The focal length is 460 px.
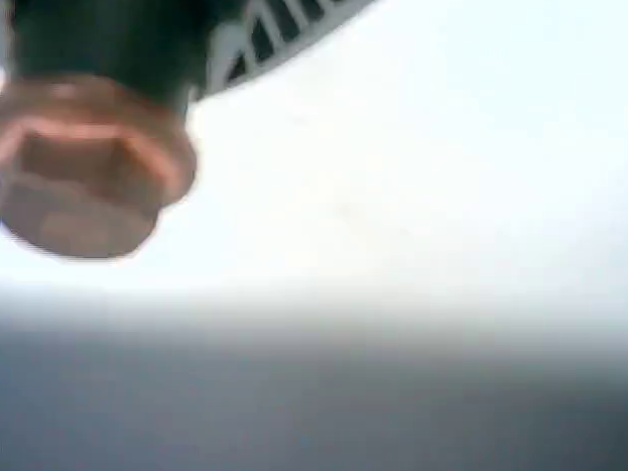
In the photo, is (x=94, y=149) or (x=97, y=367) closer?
(x=94, y=149)

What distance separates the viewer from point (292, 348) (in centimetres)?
22.0

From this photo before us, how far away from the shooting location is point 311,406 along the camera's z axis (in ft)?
0.673

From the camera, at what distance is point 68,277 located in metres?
0.216

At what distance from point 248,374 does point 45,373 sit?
83 millimetres

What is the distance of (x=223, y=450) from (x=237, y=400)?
21 mm

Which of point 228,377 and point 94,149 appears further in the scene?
point 228,377

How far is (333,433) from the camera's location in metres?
0.200

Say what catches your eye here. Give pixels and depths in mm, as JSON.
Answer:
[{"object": "bolt", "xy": [87, 164], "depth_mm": 79}]

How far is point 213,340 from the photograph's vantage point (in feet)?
0.701

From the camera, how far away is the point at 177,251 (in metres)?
0.237

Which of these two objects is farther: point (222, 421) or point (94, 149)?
point (222, 421)

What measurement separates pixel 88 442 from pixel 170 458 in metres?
0.032

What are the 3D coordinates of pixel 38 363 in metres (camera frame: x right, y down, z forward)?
(-0.114, 0.053, 0.190)

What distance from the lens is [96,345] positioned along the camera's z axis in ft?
0.659

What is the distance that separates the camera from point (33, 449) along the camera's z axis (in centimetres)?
16.9

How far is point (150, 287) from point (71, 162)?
0.153 metres

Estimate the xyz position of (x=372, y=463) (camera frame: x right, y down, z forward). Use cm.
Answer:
(2.4, 9.5, 19.4)
